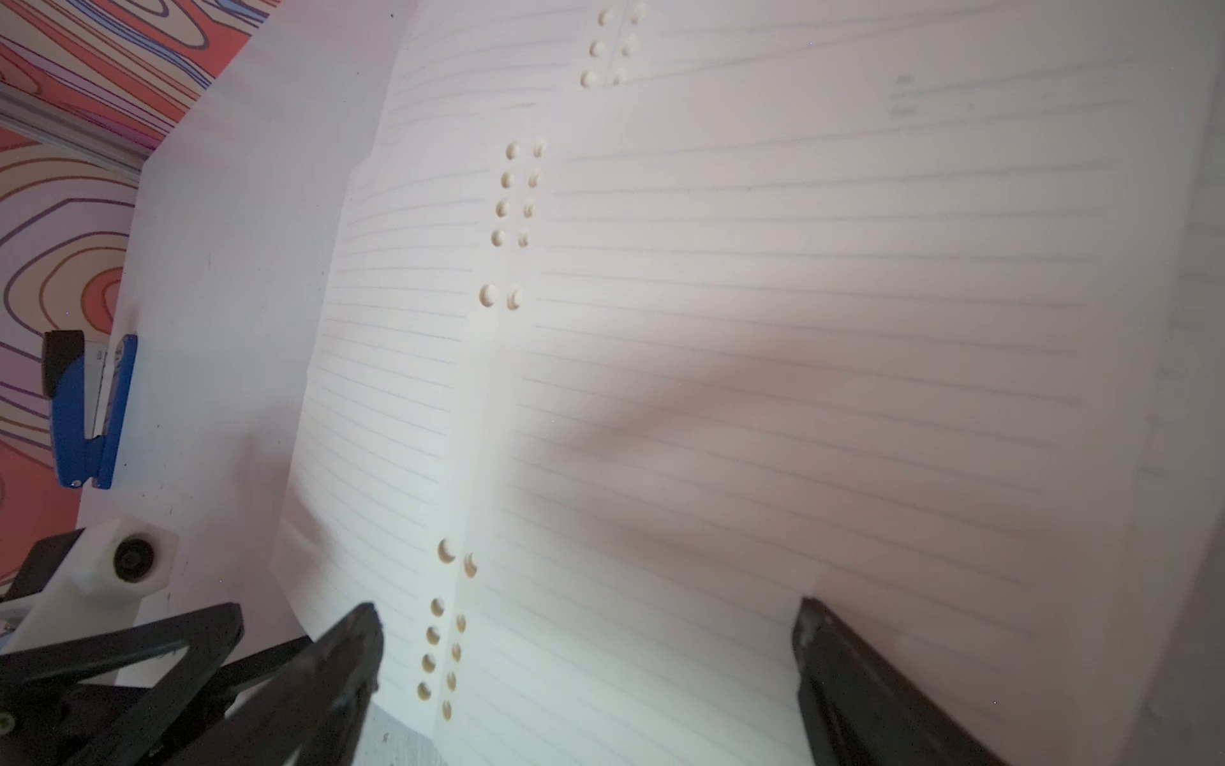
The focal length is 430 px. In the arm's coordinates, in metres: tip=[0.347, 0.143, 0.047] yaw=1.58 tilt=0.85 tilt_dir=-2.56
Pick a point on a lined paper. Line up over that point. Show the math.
Lined paper: at (764, 397)
Going straight down, the gripper lands at: (656, 596)
Error right in the image ≈ 0.034 m
Error up in the image ≈ 0.050 m
Image right, in the arm's axes = (cos(yaw), sin(yaw)) = (cos(1.58), sin(1.58)) = (-0.009, 1.000)
Image up, in the arm's axes = (-sin(yaw), cos(yaw)) = (-1.000, -0.009)
Move = error right · image right + error up · image up = 0.034 · (-0.009, 1.000) + 0.050 · (-1.000, -0.009) = (-0.050, 0.034) m
Goal = tip + move = (0.347, 0.143) + (-0.050, 0.034) = (0.297, 0.177) m
Distance to move = √((-0.050)² + 0.034²) = 0.060 m
Lined up before the move (within 0.02 m)? 0.060 ≥ 0.02, so no
